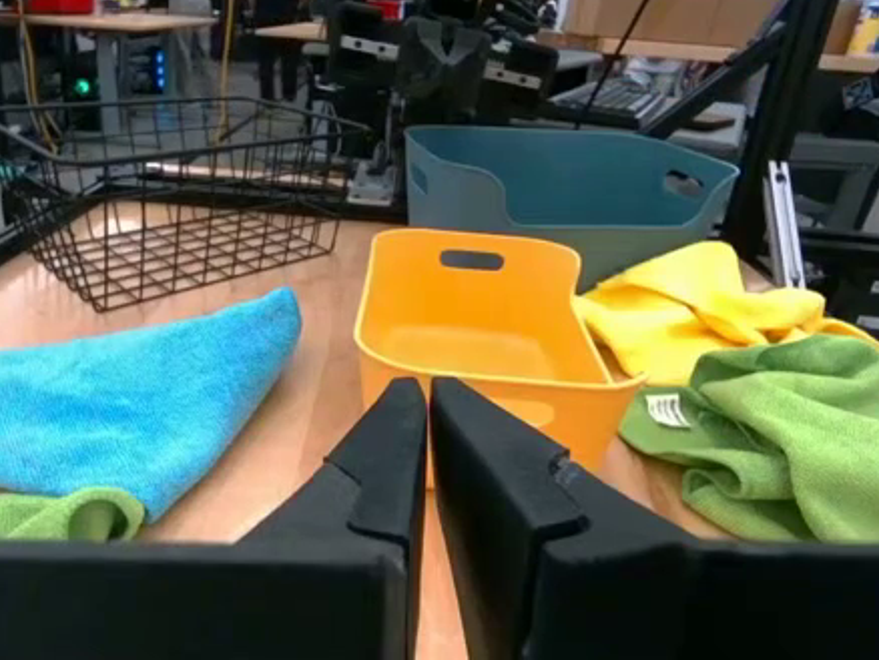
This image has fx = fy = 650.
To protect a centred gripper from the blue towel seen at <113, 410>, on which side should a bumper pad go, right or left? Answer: left
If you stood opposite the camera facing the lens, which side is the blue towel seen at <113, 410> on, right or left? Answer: right
